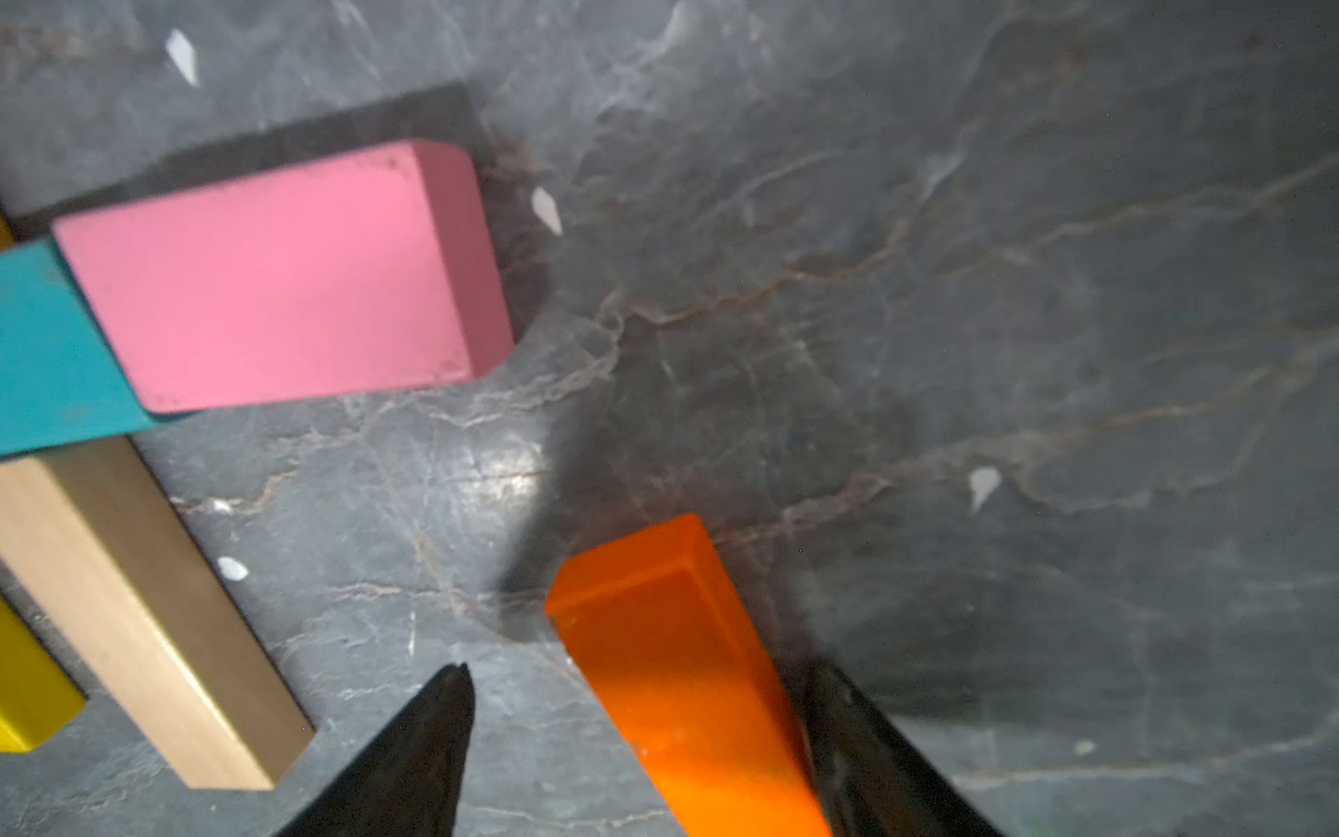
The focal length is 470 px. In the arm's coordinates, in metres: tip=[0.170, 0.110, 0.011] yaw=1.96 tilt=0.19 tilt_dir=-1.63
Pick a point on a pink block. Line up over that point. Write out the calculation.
Pink block: at (283, 283)
Going straight down, the gripper lands at: (654, 686)
Gap right in the picture ≈ -0.052 m
Gap up in the picture ≈ 0.074 m
Picture right, in the arm's axes = (cos(yaw), sin(yaw)) = (cos(1.96), sin(1.96)) = (-0.379, 0.925)
Picture up, in the arm's axes = (-sin(yaw), cos(yaw)) = (-0.925, -0.379)
Move = gap right × picture right + gap up × picture up = -0.052 × (-0.379, 0.925) + 0.074 × (-0.925, -0.379) = (-0.049, -0.076) m
Goal = tip + move = (0.170, 0.110) + (-0.049, -0.076) = (0.121, 0.034) m
Length of the move = √((-0.049)² + (-0.076)²) = 0.090 m
Lined up before the move (within 0.02 m)? 0.090 ≥ 0.02, so no
